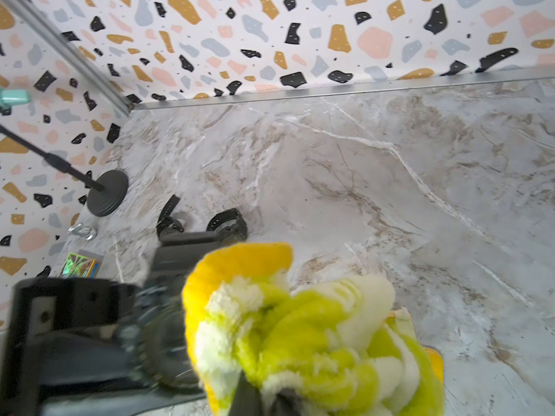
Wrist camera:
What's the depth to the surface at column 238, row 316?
8.5cm

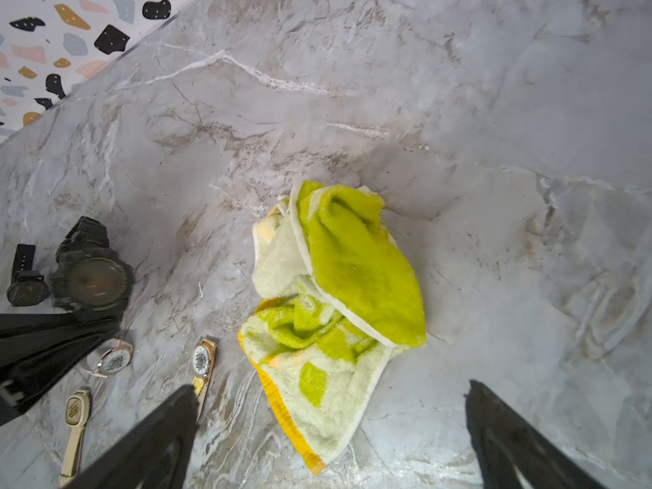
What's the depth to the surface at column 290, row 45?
32.8cm

